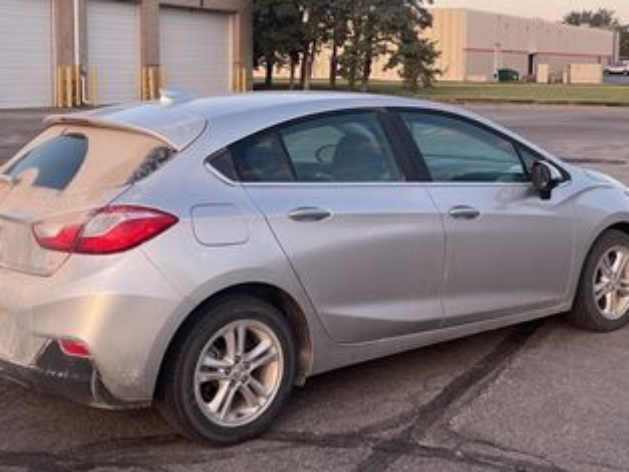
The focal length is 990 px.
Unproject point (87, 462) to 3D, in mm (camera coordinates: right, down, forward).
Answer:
(-936, 933, 4201)

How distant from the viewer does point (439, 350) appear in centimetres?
572

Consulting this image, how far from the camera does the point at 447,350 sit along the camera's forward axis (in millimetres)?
5721

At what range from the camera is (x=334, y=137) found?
4.86 meters

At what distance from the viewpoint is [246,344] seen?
4440mm

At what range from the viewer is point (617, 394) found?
5006mm

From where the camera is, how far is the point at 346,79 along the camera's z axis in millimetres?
47160

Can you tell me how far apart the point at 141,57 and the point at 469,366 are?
34.2 metres

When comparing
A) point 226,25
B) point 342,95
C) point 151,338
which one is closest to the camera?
point 151,338

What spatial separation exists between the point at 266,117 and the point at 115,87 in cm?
3365

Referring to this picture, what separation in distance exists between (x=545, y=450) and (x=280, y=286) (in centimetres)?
134

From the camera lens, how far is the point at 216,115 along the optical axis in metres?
4.57

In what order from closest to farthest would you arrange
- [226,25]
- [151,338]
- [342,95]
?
1. [151,338]
2. [342,95]
3. [226,25]

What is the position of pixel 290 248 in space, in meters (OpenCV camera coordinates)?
(-0.11, 0.05, 4.42)

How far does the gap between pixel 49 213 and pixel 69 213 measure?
0.12 meters

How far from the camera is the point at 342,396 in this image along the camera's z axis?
197 inches

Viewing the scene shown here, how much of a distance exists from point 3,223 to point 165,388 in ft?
3.50

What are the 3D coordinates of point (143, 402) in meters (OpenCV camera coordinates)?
(-0.71, 0.69, 4.19)

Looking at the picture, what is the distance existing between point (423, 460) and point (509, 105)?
121 ft

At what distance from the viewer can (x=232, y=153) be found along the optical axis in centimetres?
445

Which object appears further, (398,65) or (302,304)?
(398,65)

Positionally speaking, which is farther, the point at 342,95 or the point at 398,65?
the point at 398,65
